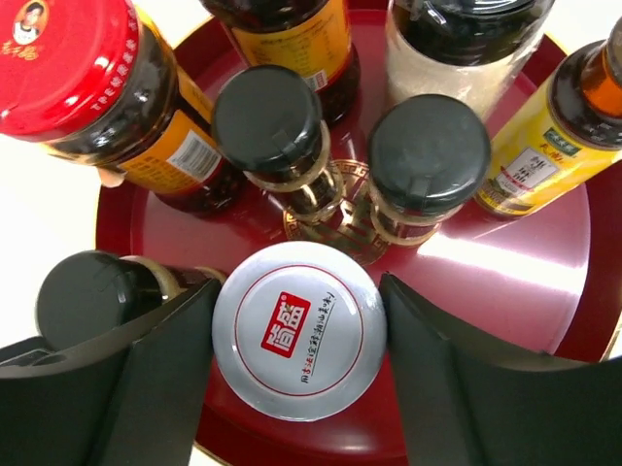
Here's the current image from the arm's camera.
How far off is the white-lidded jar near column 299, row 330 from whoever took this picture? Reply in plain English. The white-lidded jar near column 299, row 330 lies at roughly 118 mm from the camera.
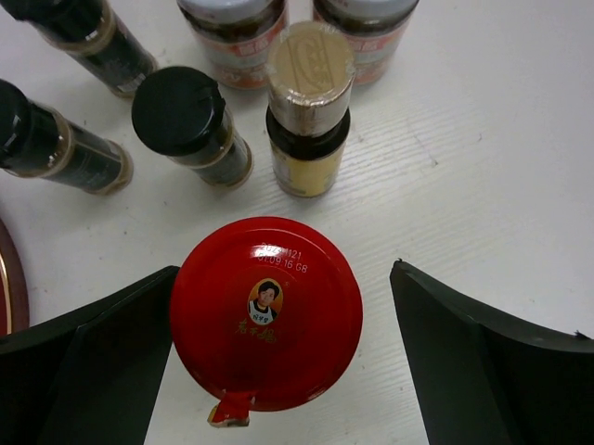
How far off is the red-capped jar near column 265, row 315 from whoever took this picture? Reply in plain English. The red-capped jar near column 265, row 315 lies at roughly 108 mm from the camera.
